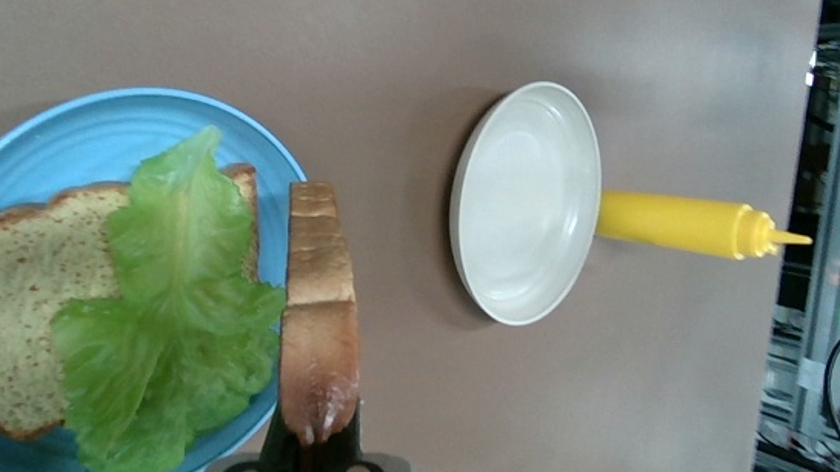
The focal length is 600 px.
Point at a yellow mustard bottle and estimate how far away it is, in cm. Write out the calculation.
Position in the image: (696, 225)
Endpoints: (701, 252), (709, 201)
Apparent size = √((709 - 701)² + (252 - 201)²) = 52 px
True size ≈ 4.6 cm
Depth = focal length · true size / apparent size = 600 · 4.6 / 52 = 53.1 cm
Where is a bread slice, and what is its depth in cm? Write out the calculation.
Position in the image: (33, 259)
Endpoints: (22, 439), (42, 205)
Apparent size = √((42 - 22)² + (439 - 205)²) = 235 px
True size ≈ 10.6 cm
Depth = focal length · true size / apparent size = 600 · 10.6 / 235 = 27.1 cm
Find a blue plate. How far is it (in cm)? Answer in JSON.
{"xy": [94, 137], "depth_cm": 26.9}
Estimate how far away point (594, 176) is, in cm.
54.9
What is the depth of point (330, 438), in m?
0.133
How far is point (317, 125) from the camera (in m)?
0.364
